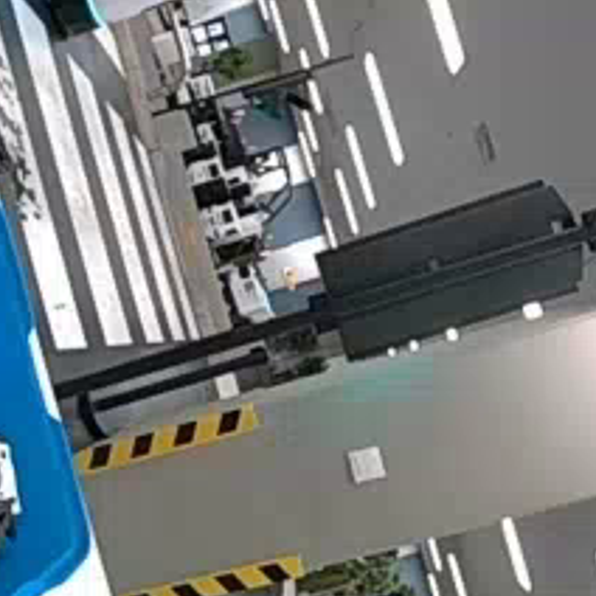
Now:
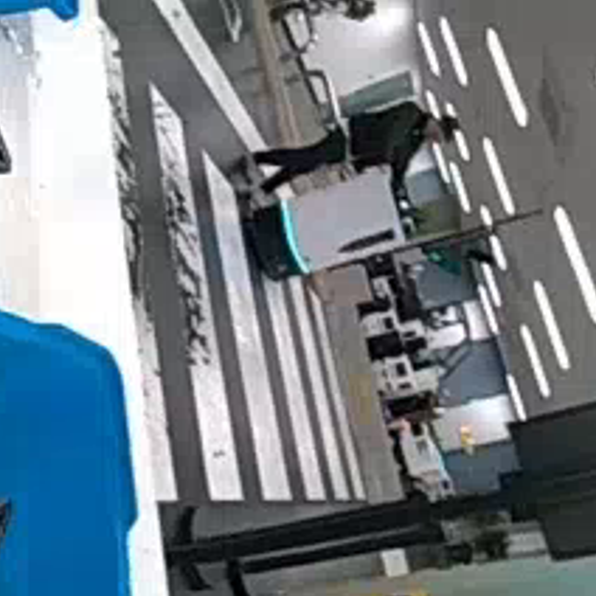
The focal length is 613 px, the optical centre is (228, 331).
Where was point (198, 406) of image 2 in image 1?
[34, 261]
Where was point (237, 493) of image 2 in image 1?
[81, 341]
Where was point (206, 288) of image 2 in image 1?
[28, 139]
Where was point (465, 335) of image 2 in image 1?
[286, 180]
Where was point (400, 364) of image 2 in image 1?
[226, 210]
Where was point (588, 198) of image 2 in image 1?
[393, 42]
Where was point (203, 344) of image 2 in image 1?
[32, 198]
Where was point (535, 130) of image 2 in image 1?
out of view
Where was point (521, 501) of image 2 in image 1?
[325, 316]
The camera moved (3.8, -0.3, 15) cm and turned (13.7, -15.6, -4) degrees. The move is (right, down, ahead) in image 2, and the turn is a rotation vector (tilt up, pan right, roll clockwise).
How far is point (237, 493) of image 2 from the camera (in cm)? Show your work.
In image 1: (81, 341)
Lens distortion: small
Corrected for the turn = (81, 341) rotated by (-13.7, 15.6, 4) degrees = (244, 485)
Parallax in y = 485 − 493 = -8 px, too small to triangulate
Depth by eye ≈ 295.3 cm
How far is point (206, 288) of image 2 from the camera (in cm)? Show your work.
In image 1: (28, 139)
Lens distortion: small
Corrected for the turn = (28, 139) rotated by (-13.7, 15.6, 4) degrees = (214, 291)
Parallax in x = 214 − 206 = 8 px, too small to triangulate
Depth by eye ≈ 330.7 cm
